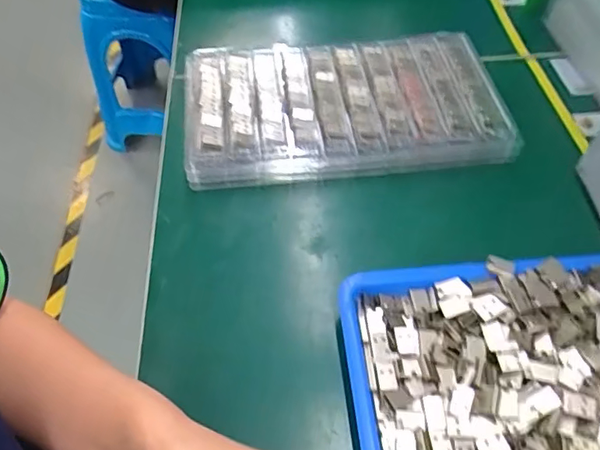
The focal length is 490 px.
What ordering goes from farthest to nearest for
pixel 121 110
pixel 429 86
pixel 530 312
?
pixel 121 110, pixel 429 86, pixel 530 312

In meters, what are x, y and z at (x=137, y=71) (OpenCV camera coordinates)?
(-0.609, -0.572, 1.848)

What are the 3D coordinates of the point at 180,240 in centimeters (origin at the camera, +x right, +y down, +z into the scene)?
(-10.0, 1.4, 40.7)

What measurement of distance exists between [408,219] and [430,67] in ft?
0.585

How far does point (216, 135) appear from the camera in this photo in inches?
17.90

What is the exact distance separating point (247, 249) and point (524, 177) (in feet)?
0.814

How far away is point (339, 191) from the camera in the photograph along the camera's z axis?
0.442 m

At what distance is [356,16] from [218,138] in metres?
0.384

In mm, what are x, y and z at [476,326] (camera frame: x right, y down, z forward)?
(118, 69, 332)

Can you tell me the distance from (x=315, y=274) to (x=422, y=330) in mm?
95

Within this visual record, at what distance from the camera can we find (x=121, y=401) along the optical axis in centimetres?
25.6

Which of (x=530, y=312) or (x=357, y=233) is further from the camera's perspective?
(x=357, y=233)

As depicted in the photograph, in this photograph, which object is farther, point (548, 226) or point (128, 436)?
point (548, 226)

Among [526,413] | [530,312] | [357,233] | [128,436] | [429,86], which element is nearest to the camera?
[128,436]

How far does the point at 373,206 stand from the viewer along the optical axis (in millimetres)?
429

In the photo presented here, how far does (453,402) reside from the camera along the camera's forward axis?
1.008 ft

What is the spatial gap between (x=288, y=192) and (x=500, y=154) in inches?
7.43

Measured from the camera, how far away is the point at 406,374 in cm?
31.6

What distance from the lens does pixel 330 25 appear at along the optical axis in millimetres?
762

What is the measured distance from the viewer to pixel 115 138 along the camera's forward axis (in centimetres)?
157.3

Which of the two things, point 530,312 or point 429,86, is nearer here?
point 530,312

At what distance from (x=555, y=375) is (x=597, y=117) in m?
0.281

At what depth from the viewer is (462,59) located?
504mm
